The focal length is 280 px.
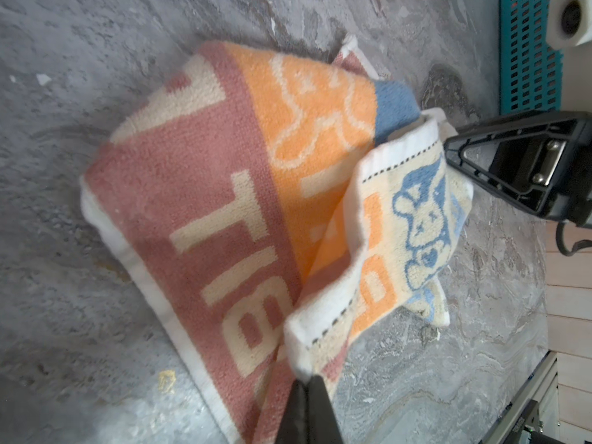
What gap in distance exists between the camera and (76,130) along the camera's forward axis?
0.346 feet

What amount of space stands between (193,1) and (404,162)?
13.0 cm

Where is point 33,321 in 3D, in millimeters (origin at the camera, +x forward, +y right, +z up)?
(95, -88, -31)

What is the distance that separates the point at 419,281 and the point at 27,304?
196 mm

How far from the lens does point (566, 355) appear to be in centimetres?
57.8

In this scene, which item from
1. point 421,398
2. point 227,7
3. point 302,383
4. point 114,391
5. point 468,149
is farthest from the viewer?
point 421,398

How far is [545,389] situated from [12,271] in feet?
2.552

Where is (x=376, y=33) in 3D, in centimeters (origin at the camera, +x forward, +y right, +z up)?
(21.9, 6.4, 13.8)

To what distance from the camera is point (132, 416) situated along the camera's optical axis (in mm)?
109

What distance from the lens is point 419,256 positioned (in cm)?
18.1

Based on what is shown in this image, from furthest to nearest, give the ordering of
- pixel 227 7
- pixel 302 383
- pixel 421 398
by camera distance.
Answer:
pixel 421 398, pixel 227 7, pixel 302 383

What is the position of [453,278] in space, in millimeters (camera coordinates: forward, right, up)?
(285, 169, -57)

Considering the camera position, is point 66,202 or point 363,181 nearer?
point 66,202

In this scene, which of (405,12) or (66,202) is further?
(405,12)

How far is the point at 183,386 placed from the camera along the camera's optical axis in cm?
12.2

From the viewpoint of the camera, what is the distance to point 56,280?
0.099m

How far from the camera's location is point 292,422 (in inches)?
2.80

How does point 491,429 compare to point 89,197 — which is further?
point 491,429

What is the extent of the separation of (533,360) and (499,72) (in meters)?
0.468

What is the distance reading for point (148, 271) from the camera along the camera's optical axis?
0.366ft

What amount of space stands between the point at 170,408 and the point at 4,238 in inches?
3.31

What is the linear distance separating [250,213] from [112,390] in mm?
84

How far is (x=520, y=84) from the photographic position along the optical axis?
14.40 inches
